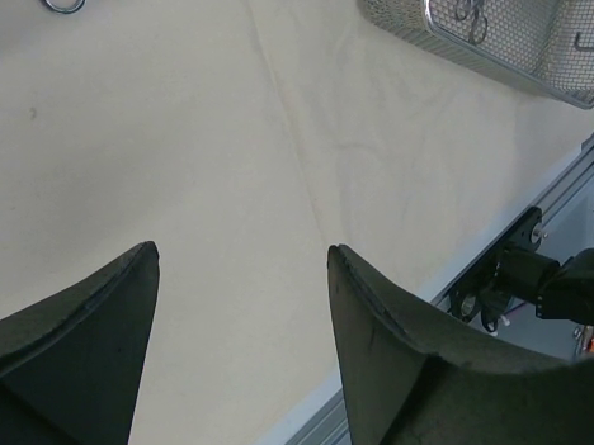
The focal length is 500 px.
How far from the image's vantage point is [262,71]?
33.7cm

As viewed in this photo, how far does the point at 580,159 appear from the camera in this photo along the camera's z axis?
29.51 inches

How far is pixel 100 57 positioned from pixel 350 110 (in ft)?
0.680

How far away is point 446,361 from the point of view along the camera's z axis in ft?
0.216

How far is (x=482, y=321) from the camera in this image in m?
0.684

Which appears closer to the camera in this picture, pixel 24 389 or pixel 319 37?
pixel 24 389

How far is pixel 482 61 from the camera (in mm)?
426

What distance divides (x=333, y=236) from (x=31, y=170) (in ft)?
0.824

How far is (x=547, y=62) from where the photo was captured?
0.583m

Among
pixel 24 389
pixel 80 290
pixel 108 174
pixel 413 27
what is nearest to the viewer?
pixel 24 389

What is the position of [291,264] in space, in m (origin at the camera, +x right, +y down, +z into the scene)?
(-0.005, 0.034, 0.412)

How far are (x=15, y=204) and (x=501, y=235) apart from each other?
569mm

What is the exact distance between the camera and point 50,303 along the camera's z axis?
0.094 metres

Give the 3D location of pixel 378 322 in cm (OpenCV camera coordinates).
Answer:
(1.4, 1.8, 9.0)

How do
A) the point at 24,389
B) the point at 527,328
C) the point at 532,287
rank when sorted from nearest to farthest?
the point at 24,389 < the point at 532,287 < the point at 527,328

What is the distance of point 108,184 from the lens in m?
0.289

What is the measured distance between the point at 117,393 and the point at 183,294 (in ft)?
0.806

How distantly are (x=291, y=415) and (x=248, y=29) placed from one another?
1.122 ft

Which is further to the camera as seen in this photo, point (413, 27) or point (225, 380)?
point (225, 380)

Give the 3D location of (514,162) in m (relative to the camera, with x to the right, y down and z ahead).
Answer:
(0.260, -0.072, 0.612)

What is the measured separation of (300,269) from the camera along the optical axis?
1.378ft

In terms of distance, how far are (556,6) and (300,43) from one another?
38.4 centimetres

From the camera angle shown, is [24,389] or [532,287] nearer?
[24,389]
